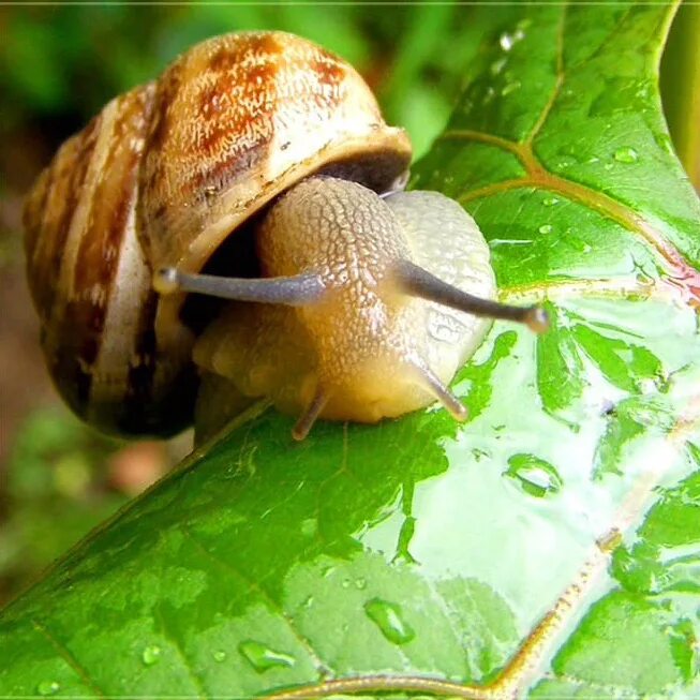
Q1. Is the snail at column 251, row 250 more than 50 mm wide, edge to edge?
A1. no

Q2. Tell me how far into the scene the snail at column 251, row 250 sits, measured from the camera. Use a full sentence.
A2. In camera coordinates, the snail at column 251, row 250 has a depth of 104 mm.

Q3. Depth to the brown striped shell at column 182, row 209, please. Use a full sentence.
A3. Relative to the camera, the brown striped shell at column 182, row 209 sits at a depth of 99 mm.

